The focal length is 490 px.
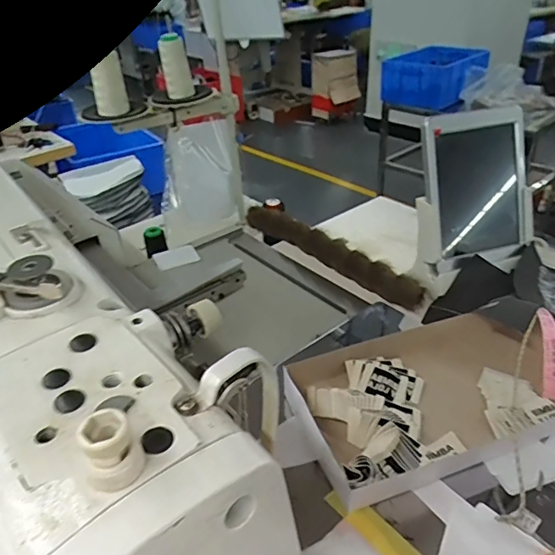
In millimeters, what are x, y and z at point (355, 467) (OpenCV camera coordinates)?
(67, 163, 423)

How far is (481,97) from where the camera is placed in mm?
2101

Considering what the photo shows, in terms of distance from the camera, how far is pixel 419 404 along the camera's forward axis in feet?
1.709

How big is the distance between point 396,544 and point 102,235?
0.557m

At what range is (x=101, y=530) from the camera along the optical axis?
0.523 feet

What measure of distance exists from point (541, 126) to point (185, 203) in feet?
6.162

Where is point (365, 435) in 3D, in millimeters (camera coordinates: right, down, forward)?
(85, 153, 476)

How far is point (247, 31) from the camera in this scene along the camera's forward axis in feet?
2.841

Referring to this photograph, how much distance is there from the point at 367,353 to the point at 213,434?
15.20 inches

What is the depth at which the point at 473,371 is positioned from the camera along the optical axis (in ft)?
1.823

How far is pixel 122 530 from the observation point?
0.522 feet

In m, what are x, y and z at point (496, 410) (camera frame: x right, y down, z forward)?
(0.222, 0.135, 0.502)

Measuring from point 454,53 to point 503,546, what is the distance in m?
1.948

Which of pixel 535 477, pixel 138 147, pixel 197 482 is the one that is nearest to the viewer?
pixel 197 482

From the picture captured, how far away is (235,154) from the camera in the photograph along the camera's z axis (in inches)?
39.85

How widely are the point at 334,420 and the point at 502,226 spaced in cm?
38.7

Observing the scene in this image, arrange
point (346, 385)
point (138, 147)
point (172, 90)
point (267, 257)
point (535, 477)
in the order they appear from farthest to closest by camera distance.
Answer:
point (138, 147), point (172, 90), point (267, 257), point (346, 385), point (535, 477)

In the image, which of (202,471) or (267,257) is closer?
(202,471)

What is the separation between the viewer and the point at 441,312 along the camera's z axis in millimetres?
673

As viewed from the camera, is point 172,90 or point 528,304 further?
point 172,90

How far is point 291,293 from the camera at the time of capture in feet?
2.383

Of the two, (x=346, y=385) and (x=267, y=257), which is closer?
(x=346, y=385)

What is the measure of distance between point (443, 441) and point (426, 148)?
0.356 metres
